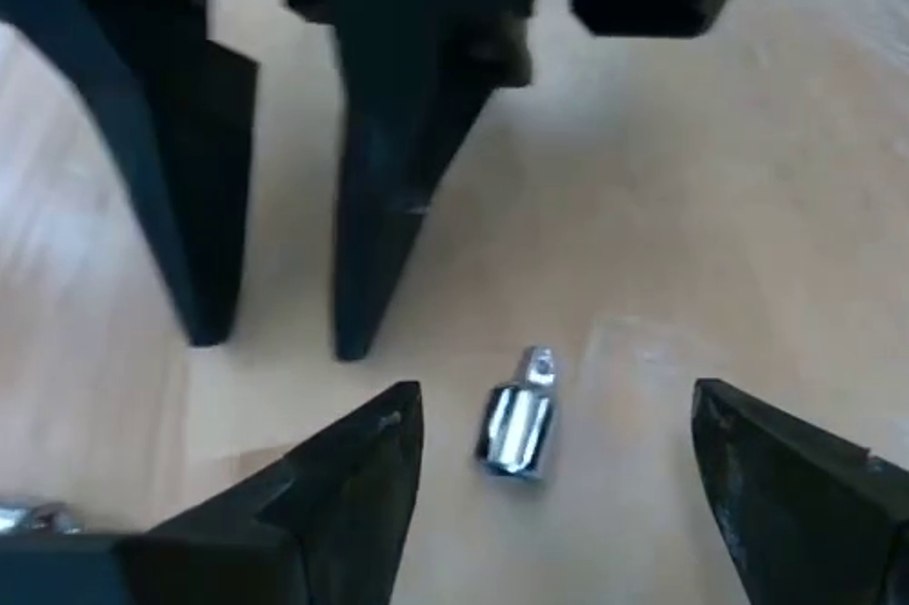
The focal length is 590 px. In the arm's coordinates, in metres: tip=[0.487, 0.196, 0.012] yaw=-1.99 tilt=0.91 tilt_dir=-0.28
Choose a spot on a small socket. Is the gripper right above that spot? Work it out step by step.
Small socket: at (519, 429)
Going straight down, the gripper lands at: (568, 433)
Offset right in the image ~ -0.010 m
Offset up in the image ~ 0.000 m
Image right, in the arm's axes = (cos(yaw), sin(yaw)) = (cos(-1.99), sin(-1.99)) = (-0.407, -0.913)
Image up, in the arm's axes = (-sin(yaw), cos(yaw)) = (0.913, -0.407)
Move = offset right * image right + offset up * image up = -0.010 * (-0.407, -0.913) + 0.000 * (0.913, -0.407) = (0.004, 0.009) m
Target = tip + move = (0.487, 0.196) + (0.004, 0.009) = (0.491, 0.205) m
Distance to move = sqrt(0.004**2 + 0.009**2) = 0.010 m
Lined up (within 0.02 m)? 0.010 < 0.02, so yes
